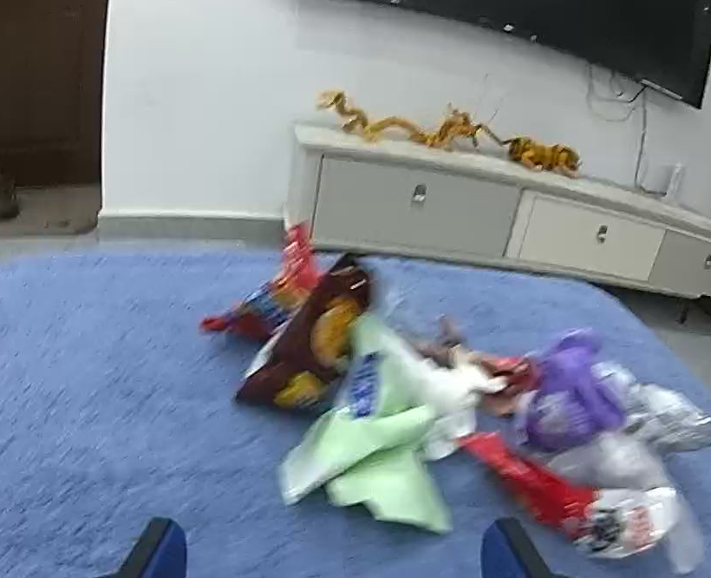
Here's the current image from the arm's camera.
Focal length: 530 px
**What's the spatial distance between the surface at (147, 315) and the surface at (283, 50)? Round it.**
Going straight from the surface at (147, 315) to the surface at (283, 50) covers 1.4 meters.

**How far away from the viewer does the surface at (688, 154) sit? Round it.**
The depth of the surface at (688, 154) is 1.8 meters.

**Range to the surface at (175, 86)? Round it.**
The depth of the surface at (175, 86) is 1.5 meters.

